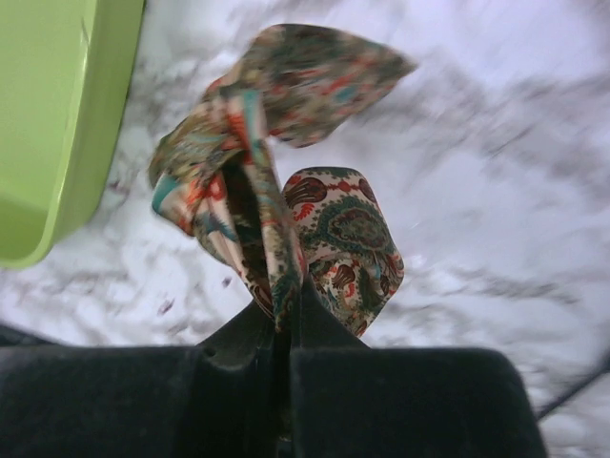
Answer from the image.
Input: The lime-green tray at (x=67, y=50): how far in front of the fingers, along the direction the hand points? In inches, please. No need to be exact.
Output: 11 inches
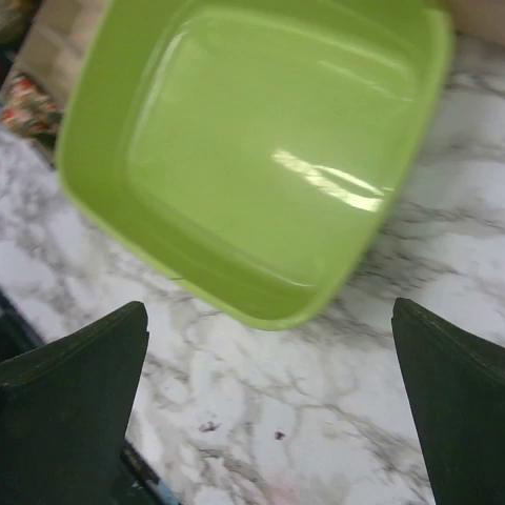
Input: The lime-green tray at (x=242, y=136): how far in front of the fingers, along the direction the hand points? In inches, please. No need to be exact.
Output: 11 inches
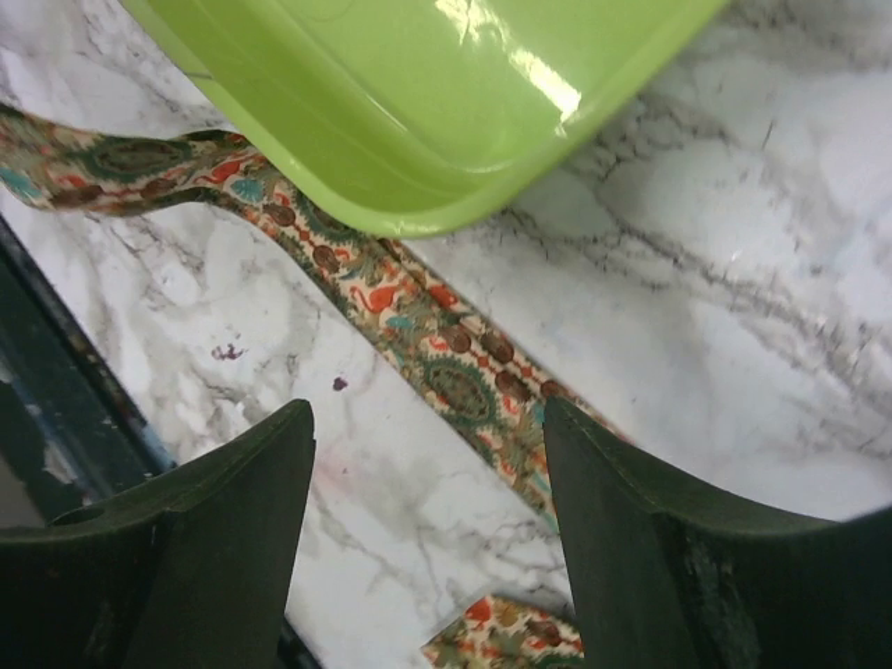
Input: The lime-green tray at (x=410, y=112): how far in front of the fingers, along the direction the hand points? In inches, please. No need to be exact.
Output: 7 inches
